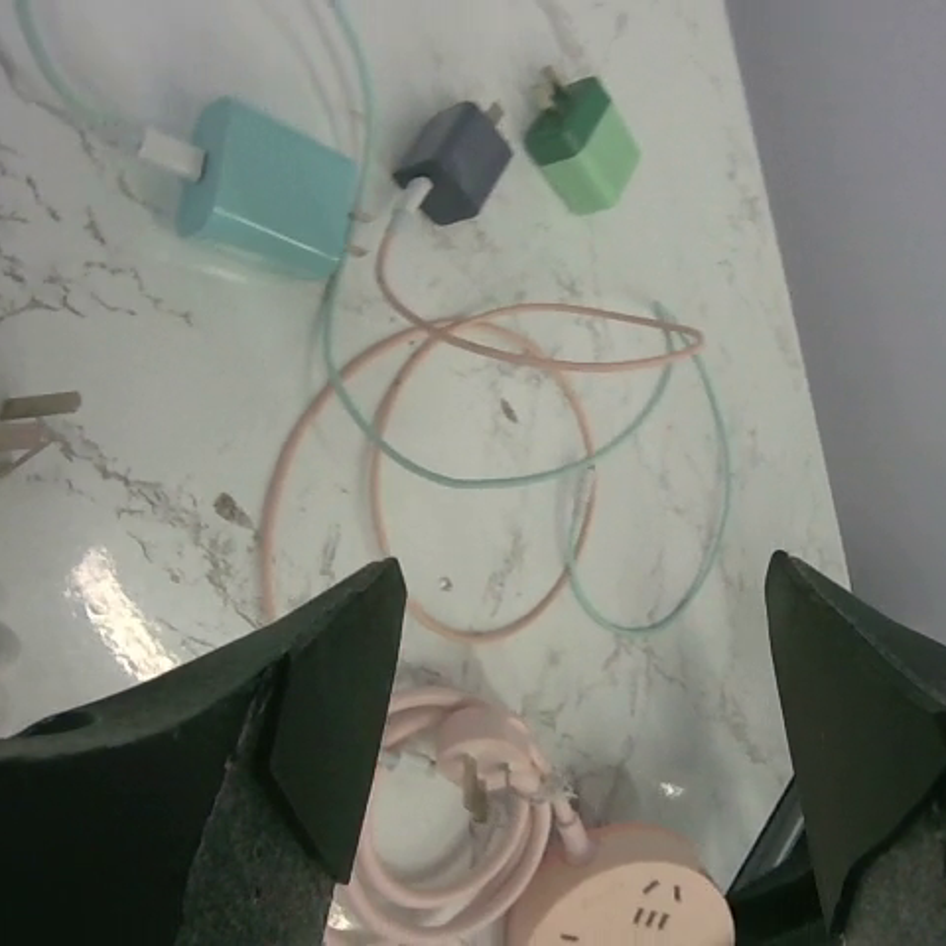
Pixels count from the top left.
Prompt: Does moving the teal charger plug located at x=270, y=198 leftward, as the camera sees it, eat into the gap between it and the green adapter located at x=582, y=146?
Response: no

Prompt: To tow the teal charger plug located at x=270, y=198 over to the green adapter located at x=582, y=146, which way should the robot drag it, right or left?
Response: right

Prompt: First claim: the teal charger plug located at x=270, y=198 is closer to the camera than the green adapter located at x=582, y=146. Second claim: the green adapter located at x=582, y=146 is closer to the camera than the teal charger plug located at x=270, y=198. Which should be rejected, the second claim or the first claim?
Response: the second claim

